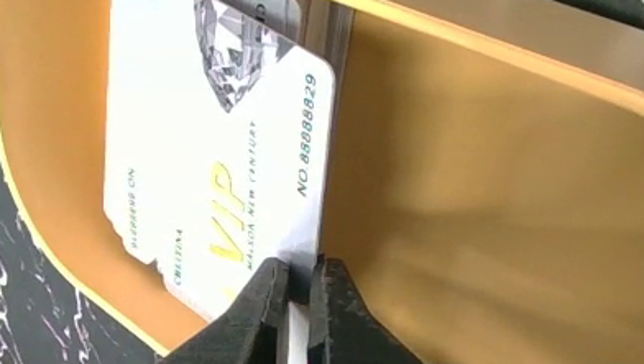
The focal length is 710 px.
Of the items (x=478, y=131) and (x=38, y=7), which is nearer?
(x=478, y=131)

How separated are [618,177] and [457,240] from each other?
0.039m

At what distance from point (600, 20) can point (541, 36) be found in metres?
0.023

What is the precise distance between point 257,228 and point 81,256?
6.9cm

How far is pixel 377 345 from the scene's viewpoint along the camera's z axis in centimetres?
9.6

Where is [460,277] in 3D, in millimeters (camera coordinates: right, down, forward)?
(31, 22, 158)

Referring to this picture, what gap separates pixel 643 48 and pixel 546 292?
0.193 ft

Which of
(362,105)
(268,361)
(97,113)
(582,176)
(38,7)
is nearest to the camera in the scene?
(268,361)

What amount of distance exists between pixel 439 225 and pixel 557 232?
0.027m

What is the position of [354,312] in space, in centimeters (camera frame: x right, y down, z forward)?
(0.5, 2.0, 11.0)

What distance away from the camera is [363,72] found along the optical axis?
0.157 meters

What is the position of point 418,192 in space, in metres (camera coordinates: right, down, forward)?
(0.022, 0.002, 0.159)

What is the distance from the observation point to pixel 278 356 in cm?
11.7

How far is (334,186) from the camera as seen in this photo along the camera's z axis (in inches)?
6.78

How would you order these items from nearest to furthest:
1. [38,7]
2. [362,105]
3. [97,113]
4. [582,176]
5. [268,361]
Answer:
1. [268,361]
2. [582,176]
3. [362,105]
4. [38,7]
5. [97,113]

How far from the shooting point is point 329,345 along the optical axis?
95 mm

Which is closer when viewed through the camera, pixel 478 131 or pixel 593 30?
pixel 593 30

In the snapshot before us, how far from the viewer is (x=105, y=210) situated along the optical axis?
20.0 cm

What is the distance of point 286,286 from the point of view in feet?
0.443

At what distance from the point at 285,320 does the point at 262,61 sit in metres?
0.049

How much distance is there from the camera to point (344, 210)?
17.3 centimetres

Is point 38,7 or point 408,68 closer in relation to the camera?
point 408,68

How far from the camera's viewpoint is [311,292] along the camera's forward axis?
138 mm
